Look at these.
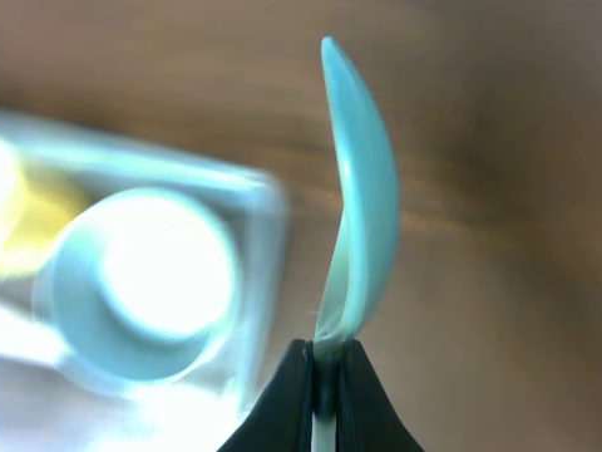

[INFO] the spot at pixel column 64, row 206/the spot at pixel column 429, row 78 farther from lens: the spot at pixel column 429, row 78
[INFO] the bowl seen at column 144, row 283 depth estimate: 30.6 centimeters
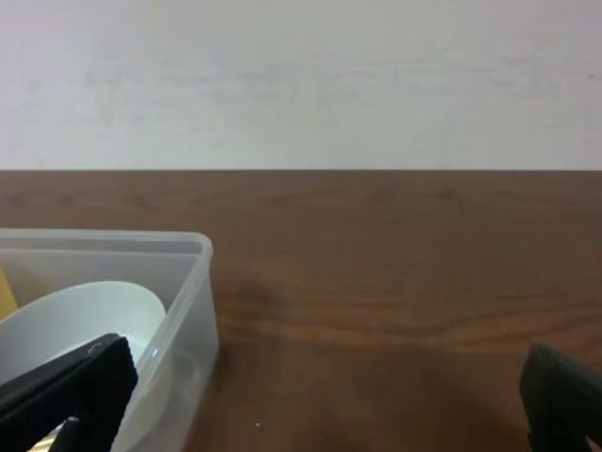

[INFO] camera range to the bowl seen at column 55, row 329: 29.9 centimeters
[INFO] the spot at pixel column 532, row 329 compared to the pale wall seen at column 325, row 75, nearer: the spot at pixel column 532, row 329
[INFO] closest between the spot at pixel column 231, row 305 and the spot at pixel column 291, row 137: the spot at pixel column 231, row 305
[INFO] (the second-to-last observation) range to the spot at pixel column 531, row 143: 32.0 centimeters
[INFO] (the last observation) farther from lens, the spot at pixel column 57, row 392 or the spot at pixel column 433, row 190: the spot at pixel column 433, row 190
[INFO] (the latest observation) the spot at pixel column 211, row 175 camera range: 62.9 centimeters
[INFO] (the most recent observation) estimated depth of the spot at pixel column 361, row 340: 32.5 centimeters
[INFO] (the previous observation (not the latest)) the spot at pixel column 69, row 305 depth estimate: 26.4 centimeters
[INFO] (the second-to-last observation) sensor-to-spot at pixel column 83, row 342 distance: 26.1 centimeters
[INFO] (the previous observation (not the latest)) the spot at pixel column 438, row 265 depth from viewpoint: 31.3 centimeters
